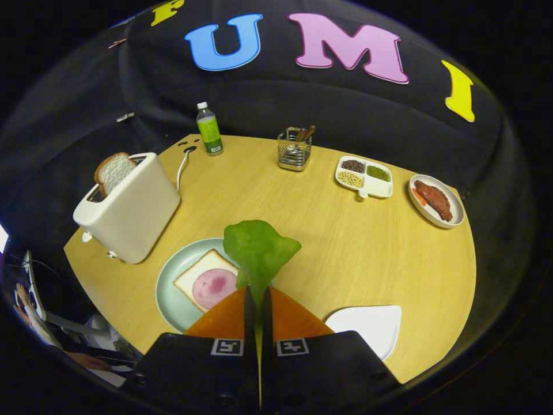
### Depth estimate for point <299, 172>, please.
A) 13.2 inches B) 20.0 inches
B) 20.0 inches

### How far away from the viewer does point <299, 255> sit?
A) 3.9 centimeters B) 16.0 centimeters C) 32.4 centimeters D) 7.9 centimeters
C) 32.4 centimeters

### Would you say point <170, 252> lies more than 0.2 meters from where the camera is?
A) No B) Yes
B) Yes

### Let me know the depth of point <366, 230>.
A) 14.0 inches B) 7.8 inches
A) 14.0 inches

